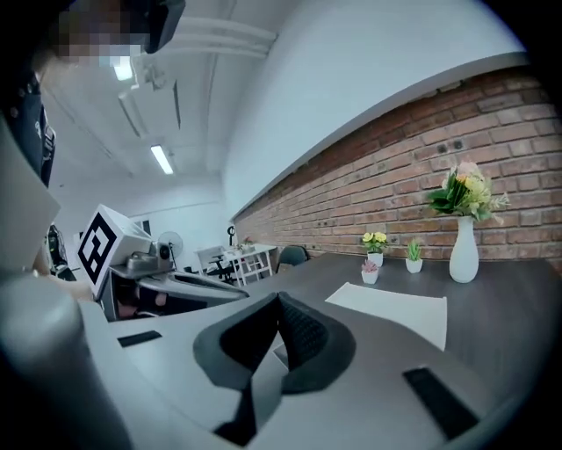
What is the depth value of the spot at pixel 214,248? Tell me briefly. About 3.50 m.
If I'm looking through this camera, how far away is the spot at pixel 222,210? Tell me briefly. Estimated at 3.84 m.
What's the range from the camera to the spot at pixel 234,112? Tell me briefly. It's about 1.84 m away.
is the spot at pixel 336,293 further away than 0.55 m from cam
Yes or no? no
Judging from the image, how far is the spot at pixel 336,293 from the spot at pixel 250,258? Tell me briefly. Roughly 1.42 m.
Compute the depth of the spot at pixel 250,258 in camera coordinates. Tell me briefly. The spot at pixel 250,258 sits about 1.60 m away.
